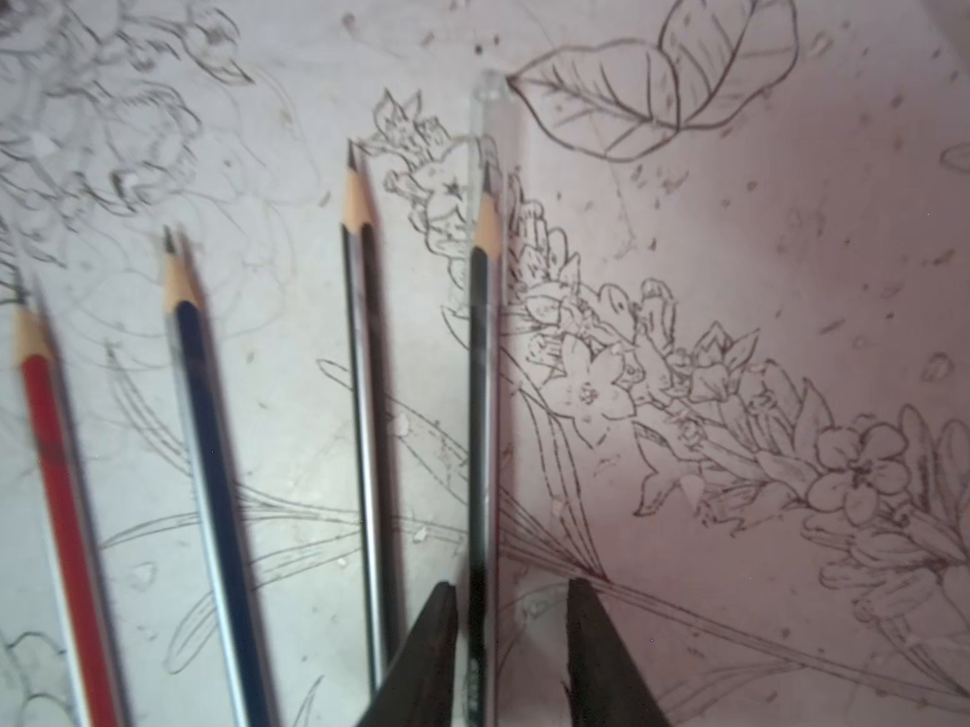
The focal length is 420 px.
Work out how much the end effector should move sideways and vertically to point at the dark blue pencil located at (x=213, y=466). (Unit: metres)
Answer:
Left: 0.072 meters and up: 0.022 meters
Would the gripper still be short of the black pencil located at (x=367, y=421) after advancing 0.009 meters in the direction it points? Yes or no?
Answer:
Yes
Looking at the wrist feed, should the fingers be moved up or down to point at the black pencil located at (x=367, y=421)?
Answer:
Up
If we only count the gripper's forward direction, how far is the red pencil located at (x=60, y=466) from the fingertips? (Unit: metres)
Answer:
0.020 meters
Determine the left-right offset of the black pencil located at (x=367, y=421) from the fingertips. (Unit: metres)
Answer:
Left: 0.034 meters
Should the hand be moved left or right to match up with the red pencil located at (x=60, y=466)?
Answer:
Left
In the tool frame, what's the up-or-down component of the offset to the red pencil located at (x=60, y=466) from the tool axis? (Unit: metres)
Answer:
Up: 0.020 meters
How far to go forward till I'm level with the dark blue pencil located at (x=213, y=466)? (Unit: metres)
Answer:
0.019 meters
